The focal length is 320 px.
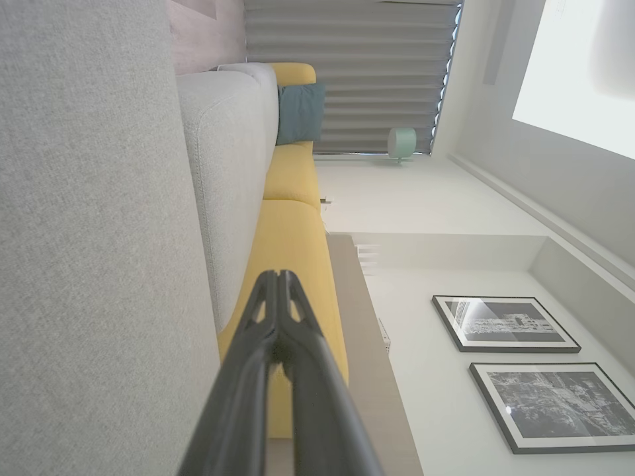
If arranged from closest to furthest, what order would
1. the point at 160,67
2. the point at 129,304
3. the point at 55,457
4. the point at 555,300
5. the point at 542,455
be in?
the point at 55,457
the point at 129,304
the point at 160,67
the point at 542,455
the point at 555,300

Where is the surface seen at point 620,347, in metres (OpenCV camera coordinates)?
(1.529, 0.556, 1.733)

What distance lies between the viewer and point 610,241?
6.888ft

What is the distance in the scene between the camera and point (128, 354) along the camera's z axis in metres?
0.223

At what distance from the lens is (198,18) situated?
1.634 meters

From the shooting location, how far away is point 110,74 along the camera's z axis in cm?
20.9

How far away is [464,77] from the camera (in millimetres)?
3471

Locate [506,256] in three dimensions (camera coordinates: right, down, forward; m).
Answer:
(1.273, 0.126, 2.344)

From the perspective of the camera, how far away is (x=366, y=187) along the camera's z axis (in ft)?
9.612

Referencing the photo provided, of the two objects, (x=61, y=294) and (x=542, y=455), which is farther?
(x=542, y=455)

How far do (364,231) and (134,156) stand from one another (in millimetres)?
2020

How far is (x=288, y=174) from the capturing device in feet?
6.907

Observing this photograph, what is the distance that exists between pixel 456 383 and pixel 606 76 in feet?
6.698

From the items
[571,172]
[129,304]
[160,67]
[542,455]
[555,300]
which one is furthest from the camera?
[571,172]

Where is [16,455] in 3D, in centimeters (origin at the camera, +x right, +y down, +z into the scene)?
(-14.3, 10.4, 12.7)

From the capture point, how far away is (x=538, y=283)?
228.0 cm

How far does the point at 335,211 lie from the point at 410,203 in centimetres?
63.3

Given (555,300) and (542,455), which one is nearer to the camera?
(542,455)

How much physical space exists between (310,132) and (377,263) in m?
1.323

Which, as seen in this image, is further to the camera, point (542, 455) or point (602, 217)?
point (602, 217)

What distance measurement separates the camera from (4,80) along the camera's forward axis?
12.5cm

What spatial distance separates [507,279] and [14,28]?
2632mm

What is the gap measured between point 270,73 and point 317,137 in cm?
79.2
